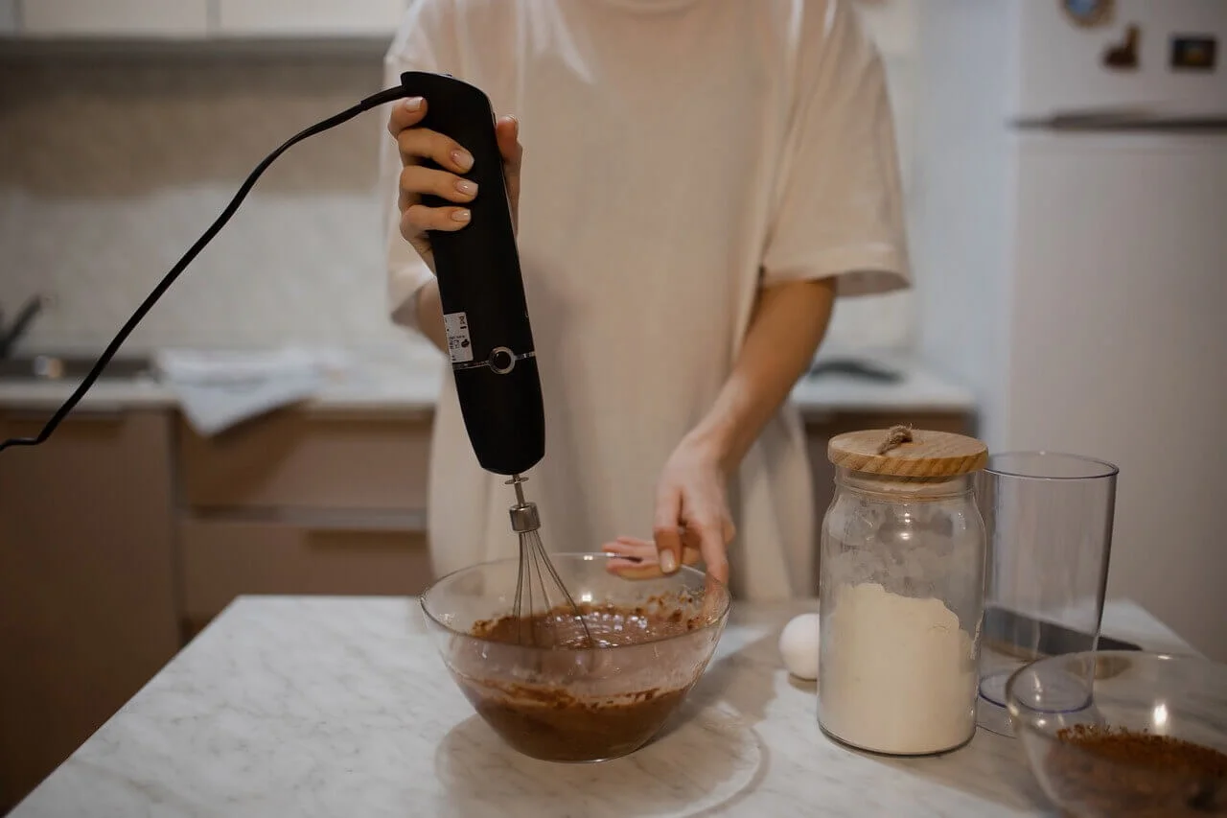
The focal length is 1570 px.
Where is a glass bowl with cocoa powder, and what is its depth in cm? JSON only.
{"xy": [573, 662], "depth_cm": 95.6}
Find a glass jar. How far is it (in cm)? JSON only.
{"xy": [902, 592], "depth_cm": 96.4}
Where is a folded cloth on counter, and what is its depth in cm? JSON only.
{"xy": [241, 382], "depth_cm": 218.4}
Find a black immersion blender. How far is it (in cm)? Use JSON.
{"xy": [494, 341], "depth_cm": 98.6}
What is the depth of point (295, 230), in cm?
264.1
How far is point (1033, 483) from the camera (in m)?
1.014
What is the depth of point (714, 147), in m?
1.394
